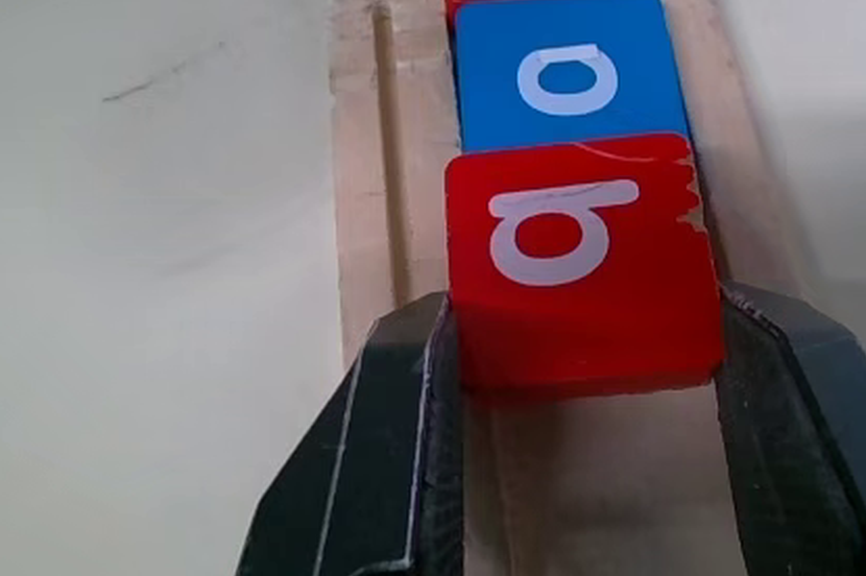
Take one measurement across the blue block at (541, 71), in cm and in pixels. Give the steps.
Physical span ≈ 3.0 cm
Opposite edges: (460, 78), (672, 61)
Apparent span = sqrt((672 - 460)^2 + (78 - 61)^2) = 213 px
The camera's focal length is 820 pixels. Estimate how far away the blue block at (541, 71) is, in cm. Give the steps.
Depth = focal length * physical span / apparent span = 820 * 3.0 / 213 = 11.5 cm
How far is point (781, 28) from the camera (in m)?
0.132
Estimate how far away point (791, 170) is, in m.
0.121
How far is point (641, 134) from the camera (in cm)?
10.6
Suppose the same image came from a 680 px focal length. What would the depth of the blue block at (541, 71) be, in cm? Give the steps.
Depth = focal length * physical span / apparent span = 680 * 3.0 / 213 = 9.6 cm
